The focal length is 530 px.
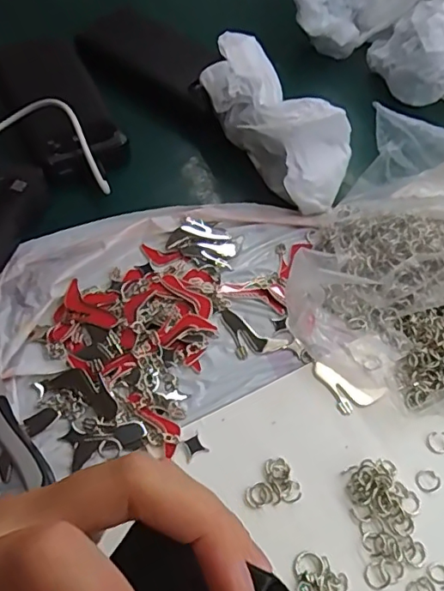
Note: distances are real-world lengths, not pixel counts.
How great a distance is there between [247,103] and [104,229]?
5.83 inches

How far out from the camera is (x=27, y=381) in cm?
32.5

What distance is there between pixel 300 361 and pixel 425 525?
118 mm

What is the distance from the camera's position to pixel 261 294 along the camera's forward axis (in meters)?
0.369

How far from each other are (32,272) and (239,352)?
0.502 feet

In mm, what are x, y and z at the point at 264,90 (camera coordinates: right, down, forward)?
(31, -150, 391)

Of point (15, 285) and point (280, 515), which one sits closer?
point (280, 515)

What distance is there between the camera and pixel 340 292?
1.185ft

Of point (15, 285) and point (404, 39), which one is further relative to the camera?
point (404, 39)

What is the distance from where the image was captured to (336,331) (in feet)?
1.092

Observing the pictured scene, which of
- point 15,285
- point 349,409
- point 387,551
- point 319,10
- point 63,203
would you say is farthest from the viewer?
point 319,10

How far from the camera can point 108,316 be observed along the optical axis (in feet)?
1.136

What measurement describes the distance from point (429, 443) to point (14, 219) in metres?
0.309

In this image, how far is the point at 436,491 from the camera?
11.85 inches

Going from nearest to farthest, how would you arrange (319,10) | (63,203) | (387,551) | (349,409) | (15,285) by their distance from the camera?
(387,551), (349,409), (15,285), (63,203), (319,10)

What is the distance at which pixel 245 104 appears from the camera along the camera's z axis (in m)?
0.415

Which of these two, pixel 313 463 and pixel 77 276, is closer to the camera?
pixel 313 463

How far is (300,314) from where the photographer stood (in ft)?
1.074

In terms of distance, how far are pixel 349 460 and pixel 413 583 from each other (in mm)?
69

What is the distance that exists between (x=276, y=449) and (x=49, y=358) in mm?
152

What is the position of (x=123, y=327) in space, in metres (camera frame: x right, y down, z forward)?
(-0.064, 0.021, 0.341)

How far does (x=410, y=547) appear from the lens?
28.4 cm

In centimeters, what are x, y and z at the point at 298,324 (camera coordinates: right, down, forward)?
(4.7, 1.8, 33.0)
